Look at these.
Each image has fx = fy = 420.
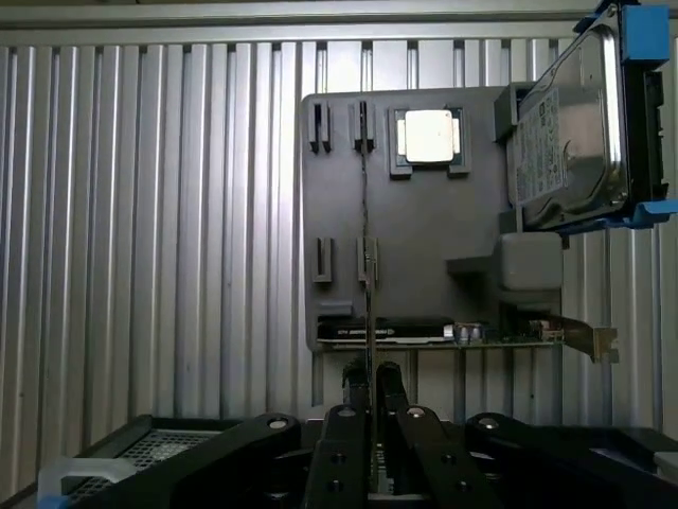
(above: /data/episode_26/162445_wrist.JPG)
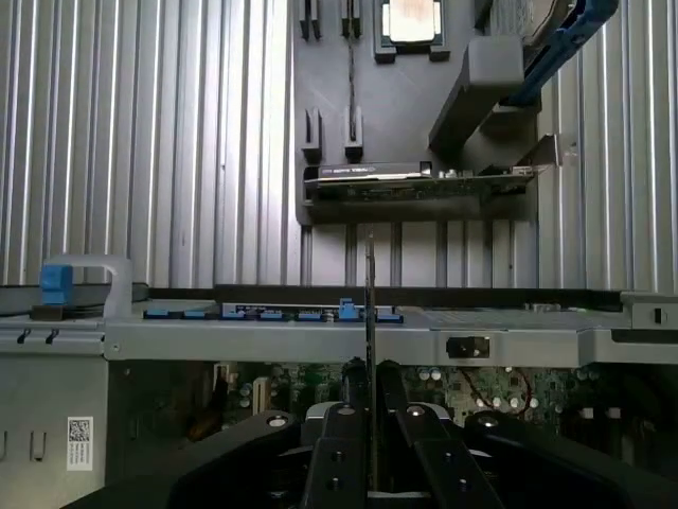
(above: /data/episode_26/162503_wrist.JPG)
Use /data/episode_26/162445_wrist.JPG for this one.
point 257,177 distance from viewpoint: 36 cm.
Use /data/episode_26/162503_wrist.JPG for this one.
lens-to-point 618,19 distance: 37 cm.
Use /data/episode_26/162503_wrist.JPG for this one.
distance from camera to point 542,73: 27 cm.
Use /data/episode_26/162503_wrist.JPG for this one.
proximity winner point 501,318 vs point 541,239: Point 501,318.
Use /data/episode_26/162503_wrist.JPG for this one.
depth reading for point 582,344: 19 cm.
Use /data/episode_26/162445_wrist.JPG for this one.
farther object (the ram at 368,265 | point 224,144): Point 224,144.
